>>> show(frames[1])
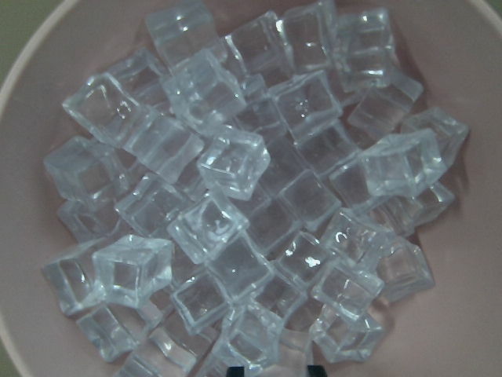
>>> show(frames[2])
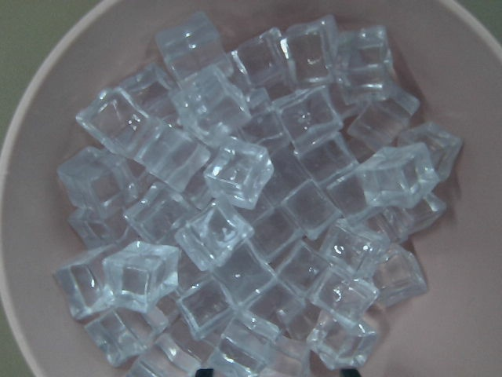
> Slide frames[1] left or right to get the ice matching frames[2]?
right
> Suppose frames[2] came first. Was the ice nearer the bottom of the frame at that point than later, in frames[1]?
no
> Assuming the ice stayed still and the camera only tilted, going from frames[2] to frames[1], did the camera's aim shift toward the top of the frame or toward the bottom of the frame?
toward the top of the frame
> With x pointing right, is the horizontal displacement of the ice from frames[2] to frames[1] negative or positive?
negative
